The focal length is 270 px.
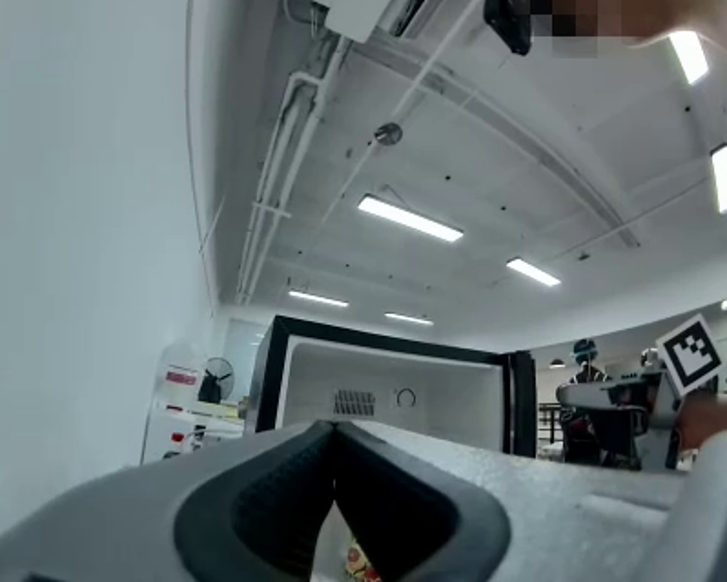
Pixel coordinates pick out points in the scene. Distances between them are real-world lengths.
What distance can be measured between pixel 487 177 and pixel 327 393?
3401 millimetres

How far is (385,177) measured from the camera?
10.751 ft

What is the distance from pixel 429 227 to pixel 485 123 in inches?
45.23

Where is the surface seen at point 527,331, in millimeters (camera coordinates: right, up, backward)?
(3276, -790, -5119)

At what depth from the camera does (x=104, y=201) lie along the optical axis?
0.520 m

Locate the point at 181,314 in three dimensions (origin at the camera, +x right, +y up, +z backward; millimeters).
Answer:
(-1407, -187, -1855)

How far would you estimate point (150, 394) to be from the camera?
1.306 metres

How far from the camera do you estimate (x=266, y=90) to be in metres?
2.028

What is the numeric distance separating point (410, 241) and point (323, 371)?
4181mm

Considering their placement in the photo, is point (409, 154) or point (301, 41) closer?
point (301, 41)

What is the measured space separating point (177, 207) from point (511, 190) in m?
3.603

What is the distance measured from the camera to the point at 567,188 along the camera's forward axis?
2.773m

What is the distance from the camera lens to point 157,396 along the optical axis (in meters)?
1.385

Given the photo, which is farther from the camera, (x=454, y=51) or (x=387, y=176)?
(x=387, y=176)

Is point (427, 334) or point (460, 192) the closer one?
point (460, 192)

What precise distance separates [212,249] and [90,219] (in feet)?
7.608

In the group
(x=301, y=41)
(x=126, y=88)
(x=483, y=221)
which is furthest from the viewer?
(x=483, y=221)

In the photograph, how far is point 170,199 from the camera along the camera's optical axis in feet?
3.408

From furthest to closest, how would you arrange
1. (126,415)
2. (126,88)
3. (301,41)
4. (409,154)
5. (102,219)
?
(409,154), (301,41), (126,415), (102,219), (126,88)

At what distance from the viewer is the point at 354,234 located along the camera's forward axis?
14.610ft

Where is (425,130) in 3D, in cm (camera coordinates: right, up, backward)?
(66.1, 163.8, -258.2)

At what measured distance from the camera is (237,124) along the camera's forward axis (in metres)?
2.028

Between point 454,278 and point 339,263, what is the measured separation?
232.1 centimetres
